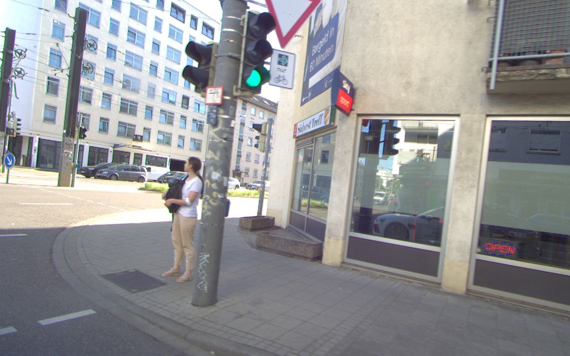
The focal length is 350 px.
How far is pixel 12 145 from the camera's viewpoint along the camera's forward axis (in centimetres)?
4029

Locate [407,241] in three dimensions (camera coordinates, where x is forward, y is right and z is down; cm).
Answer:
(580, 206, 102)

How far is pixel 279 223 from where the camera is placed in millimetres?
11302

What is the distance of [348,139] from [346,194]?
930mm

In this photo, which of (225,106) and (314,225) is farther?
(314,225)

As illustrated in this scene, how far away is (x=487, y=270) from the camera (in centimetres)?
498

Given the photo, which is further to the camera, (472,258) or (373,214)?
(373,214)

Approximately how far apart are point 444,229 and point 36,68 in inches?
1703

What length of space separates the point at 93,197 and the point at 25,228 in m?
7.85

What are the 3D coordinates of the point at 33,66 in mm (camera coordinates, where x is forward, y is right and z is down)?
(36662, -25123, -10726)

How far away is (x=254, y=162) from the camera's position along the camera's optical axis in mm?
67322

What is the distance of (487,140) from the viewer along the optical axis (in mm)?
5128

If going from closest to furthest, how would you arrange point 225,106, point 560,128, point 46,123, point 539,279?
1. point 225,106
2. point 539,279
3. point 560,128
4. point 46,123

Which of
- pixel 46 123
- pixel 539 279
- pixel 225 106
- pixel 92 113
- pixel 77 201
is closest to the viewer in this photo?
pixel 225 106

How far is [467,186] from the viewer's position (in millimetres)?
5163

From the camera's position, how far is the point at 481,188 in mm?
5092

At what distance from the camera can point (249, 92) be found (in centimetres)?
388

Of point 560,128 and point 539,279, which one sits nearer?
point 539,279

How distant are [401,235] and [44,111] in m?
42.0

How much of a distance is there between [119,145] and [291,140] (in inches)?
1548

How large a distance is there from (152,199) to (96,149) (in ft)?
110

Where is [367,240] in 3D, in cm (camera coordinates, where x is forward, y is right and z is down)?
(592, 141, 102)

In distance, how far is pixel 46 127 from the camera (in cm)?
3765
